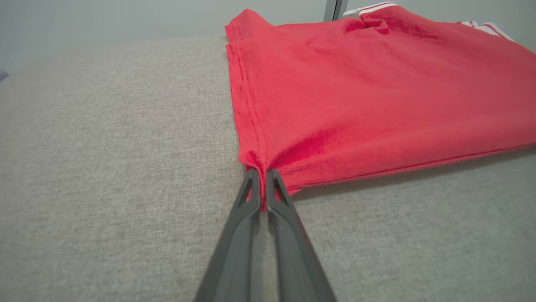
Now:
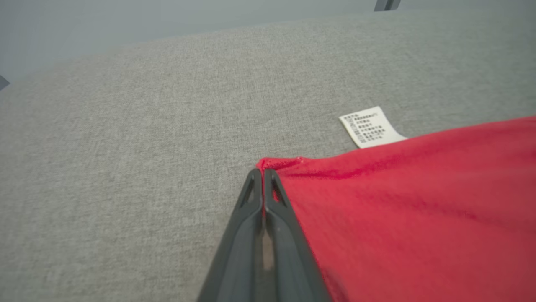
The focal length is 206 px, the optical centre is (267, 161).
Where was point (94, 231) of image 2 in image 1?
[96, 105]
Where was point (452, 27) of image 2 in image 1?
hidden
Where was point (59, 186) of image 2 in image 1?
[77, 92]
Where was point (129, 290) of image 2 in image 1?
[113, 121]
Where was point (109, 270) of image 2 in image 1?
[103, 116]
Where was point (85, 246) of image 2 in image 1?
[91, 110]
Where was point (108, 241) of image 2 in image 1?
[104, 107]
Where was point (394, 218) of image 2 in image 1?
[254, 95]
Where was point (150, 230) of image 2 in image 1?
[128, 103]
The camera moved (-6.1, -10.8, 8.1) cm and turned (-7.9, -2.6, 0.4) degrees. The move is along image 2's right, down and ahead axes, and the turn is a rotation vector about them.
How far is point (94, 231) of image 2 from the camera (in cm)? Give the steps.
Match in image 1: (96, 105)
Lens distortion: too large to triangulate
Depth by eye ≈ 9.8 cm
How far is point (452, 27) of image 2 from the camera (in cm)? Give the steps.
Match in image 1: hidden, so can't triangulate
Depth by eye ≈ 19.3 cm
